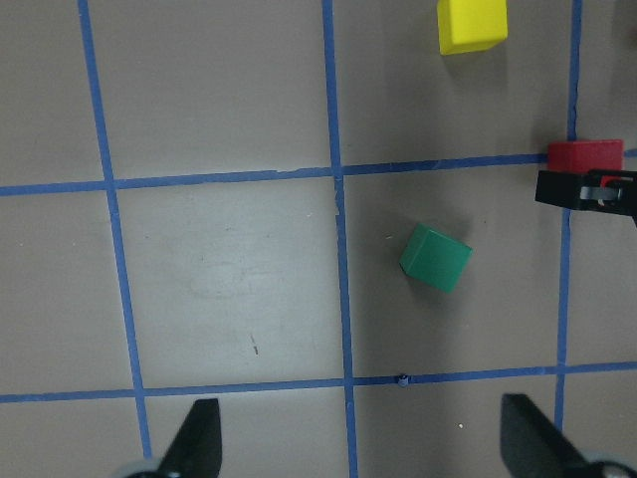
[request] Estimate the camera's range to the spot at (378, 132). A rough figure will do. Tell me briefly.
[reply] 473 mm.
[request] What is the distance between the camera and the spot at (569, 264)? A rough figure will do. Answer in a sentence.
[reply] That's 498 mm.
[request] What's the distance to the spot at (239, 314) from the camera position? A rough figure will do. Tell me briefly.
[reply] Approximately 511 mm.
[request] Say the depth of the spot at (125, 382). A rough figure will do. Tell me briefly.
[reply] Looks like 527 mm.
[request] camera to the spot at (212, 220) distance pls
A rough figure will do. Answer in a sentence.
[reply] I'd estimate 491 mm.
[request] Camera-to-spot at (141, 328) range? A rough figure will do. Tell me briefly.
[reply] Somewhere near 515 mm.
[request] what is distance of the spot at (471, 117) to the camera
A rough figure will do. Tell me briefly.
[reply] Approximately 469 mm.
